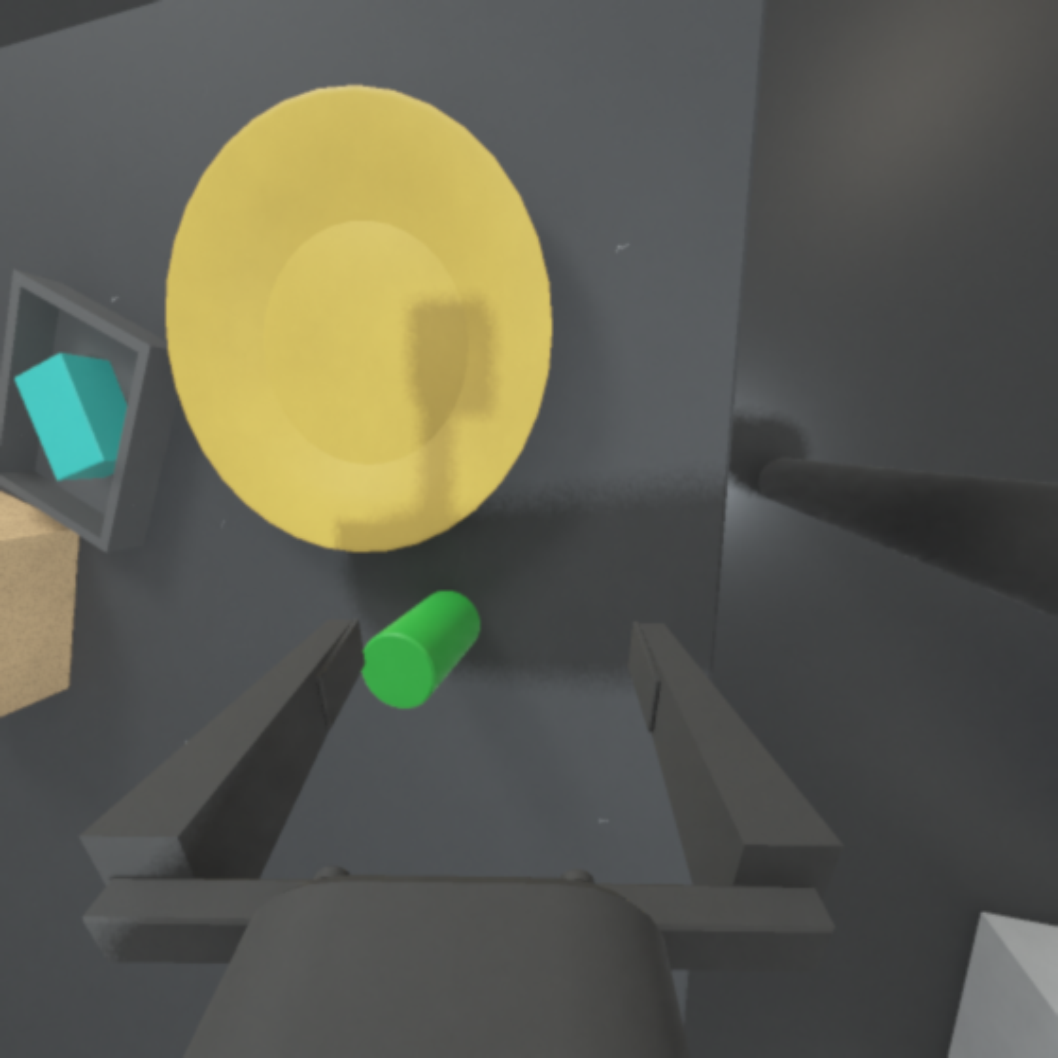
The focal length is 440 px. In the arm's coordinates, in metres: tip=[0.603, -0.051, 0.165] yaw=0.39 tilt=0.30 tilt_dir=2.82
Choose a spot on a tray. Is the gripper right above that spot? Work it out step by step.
Tray: pixel (144, 420)
Spot straight below the gripper: (557, 556)
Gap right in the image ≈ -0.251 m
Gap up in the image ≈ 0.072 m
Image right, in the arm's axes = (cos(yaw), sin(yaw)) = (cos(0.39), sin(0.39)) = (0.925, 0.380)
Image up, in the arm's axes = (-sin(yaw), cos(yaw)) = (-0.380, 0.925)
Move = gap right × image right + gap up × image up = -0.251 × (0.925, 0.380) + 0.072 × (-0.380, 0.925) = (-0.260, -0.029) m
New position = tip + move = (0.603, -0.051) + (-0.260, -0.029) = (0.343, -0.080) m
Length of the move = √((-0.260)² + (-0.029)²) = 0.262 m
Lined up (within 0.02 m)? 0.262 ≥ 0.02, so no
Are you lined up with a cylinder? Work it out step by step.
Cylinder: pixel (420, 648)
Spot straight below the gripper: (557, 556)
Gap right in the image ≈ -0.052 m
Gap up in the image ≈ -0.031 m
Image right, in the arm's axes = (cos(yaw), sin(yaw)) = (cos(0.39), sin(0.39)) = (0.925, 0.380)
Image up, in the arm's axes = (-sin(yaw), cos(yaw)) = (-0.380, 0.925)
Move = gap right × image right + gap up × image up = -0.052 × (0.925, 0.380) + (-0.031) × (-0.380, 0.925) = (-0.036, -0.048) m
New position = tip + move = (0.603, -0.051) + (-0.036, -0.048) = (0.567, -0.099) m
Length of the move = √((-0.036)² + (-0.048)²) = 0.060 m
Lined up (within 0.02 m)? 0.060 ≥ 0.02, so no
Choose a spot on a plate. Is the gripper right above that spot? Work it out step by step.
Plate: pixel (358, 318)
Spot straight below the gripper: (557, 556)
Gap right in the image ≈ -0.111 m
Gap up in the image ≈ 0.125 m
Image right, in the arm's axes = (cos(yaw), sin(yaw)) = (cos(0.39), sin(0.39)) = (0.925, 0.380)
Image up, in the arm's axes = (-sin(yaw), cos(yaw)) = (-0.380, 0.925)
Move = gap right × image right + gap up × image up = -0.111 × (0.925, 0.380) + 0.125 × (-0.380, 0.925) = (-0.150, 0.073) m
New position = tip + move = (0.603, -0.051) + (-0.150, 0.073) = (0.453, 0.022) m
Length of the move = √((-0.150)² + 0.073²) = 0.167 m
Lined up (within 0.02 m)? 0.167 ≥ 0.02, so no
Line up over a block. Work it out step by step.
Block: pixel (76, 414)
Spot straight below the gripper: (557, 556)
Gap right in the image ≈ -0.285 m
Gap up in the image ≈ 0.075 m
Image right, in the arm's axes = (cos(yaw), sin(yaw)) = (cos(0.39), sin(0.39)) = (0.925, 0.380)
Image up, in the arm's axes = (-sin(yaw), cos(yaw)) = (-0.380, 0.925)
Move = gap right × image right + gap up × image up = -0.285 × (0.925, 0.380) + 0.075 × (-0.380, 0.925) = (-0.292, -0.039) m
New position = tip + move = (0.603, -0.051) + (-0.292, -0.039) = (0.311, -0.090) m
Length of the move = √((-0.292)² + (-0.039)²) = 0.295 m
Lined up to begin with (within 0.02 m)? 0.295 ≥ 0.02, so no
